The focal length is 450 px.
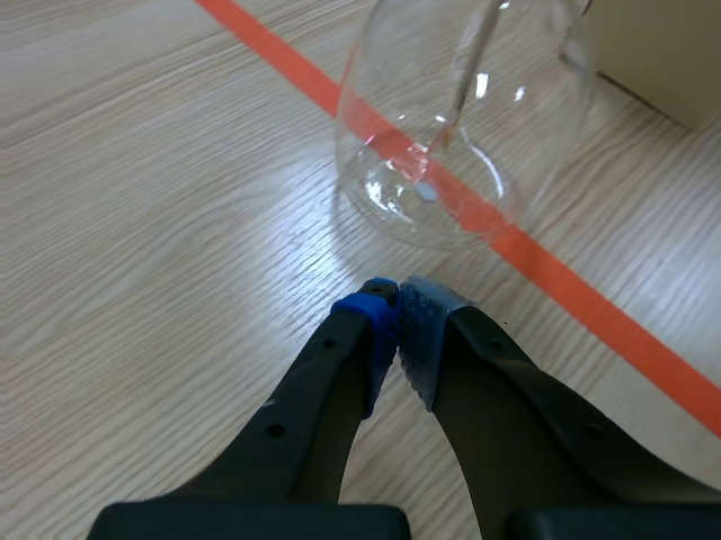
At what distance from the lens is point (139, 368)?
16.1cm

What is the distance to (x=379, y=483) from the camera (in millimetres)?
151

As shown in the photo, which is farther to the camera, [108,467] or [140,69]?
[140,69]

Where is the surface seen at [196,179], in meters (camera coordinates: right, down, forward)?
(-0.078, -0.047, 0.205)

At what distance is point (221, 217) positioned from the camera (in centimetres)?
19.7

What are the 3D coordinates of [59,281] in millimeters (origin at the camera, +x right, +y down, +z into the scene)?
(-121, 1, 174)

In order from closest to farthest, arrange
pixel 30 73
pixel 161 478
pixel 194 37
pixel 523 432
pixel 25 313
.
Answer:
pixel 523 432
pixel 161 478
pixel 25 313
pixel 30 73
pixel 194 37

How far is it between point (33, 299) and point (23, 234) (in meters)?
0.033

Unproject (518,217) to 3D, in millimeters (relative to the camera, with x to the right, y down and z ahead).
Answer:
(75, -30, 215)

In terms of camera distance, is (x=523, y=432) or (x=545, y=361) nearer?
(x=523, y=432)

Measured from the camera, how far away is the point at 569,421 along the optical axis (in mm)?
81

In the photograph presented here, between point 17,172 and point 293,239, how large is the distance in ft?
0.423

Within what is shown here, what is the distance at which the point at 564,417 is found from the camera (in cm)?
8.1

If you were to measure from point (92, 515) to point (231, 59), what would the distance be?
22.9 cm

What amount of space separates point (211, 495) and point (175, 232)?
148mm

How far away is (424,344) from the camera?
0.441ft

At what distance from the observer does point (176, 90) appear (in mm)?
233

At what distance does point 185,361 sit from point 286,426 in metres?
0.099

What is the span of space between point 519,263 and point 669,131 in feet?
0.488

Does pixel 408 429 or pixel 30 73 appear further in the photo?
pixel 30 73

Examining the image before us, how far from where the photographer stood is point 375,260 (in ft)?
0.636

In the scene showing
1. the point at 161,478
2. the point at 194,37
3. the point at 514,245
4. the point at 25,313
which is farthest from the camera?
the point at 194,37

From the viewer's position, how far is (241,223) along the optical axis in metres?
0.196
